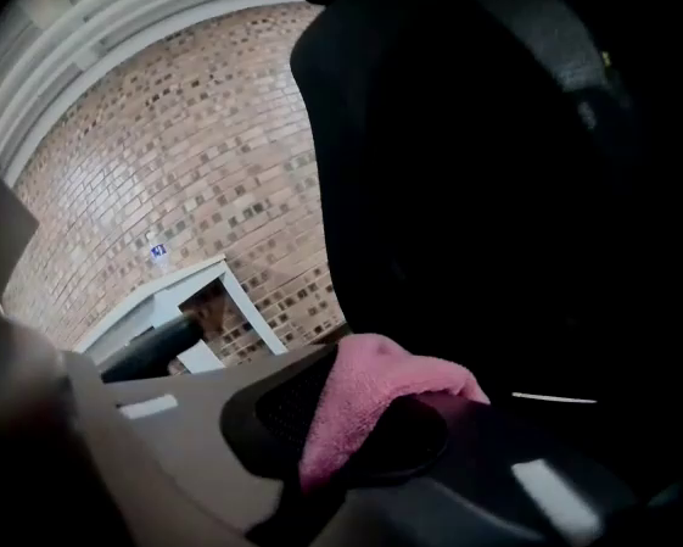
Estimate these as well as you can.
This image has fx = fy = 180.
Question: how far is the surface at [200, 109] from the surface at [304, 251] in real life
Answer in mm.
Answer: 947 millimeters.

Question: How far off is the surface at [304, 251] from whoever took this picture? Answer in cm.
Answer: 92.0 centimeters.

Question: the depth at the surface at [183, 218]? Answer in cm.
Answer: 68.9 centimeters.

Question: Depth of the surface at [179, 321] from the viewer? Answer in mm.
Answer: 129 millimeters.

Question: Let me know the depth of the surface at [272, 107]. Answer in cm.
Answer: 69.8 centimeters.

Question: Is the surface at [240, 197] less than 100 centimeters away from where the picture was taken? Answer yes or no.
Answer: Yes.

